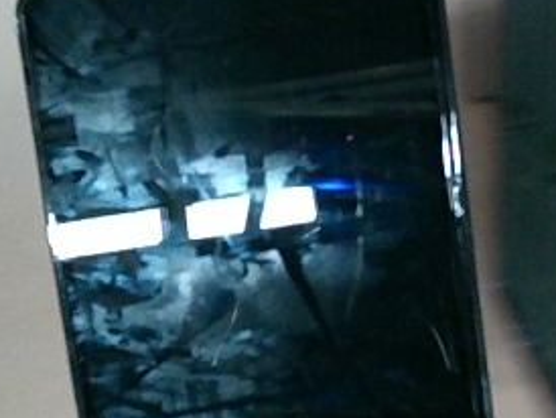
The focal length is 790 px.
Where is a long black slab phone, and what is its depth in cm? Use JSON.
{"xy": [256, 240], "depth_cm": 13.5}
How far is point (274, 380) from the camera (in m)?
0.138
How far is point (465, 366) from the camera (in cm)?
13.6
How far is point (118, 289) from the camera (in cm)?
13.7
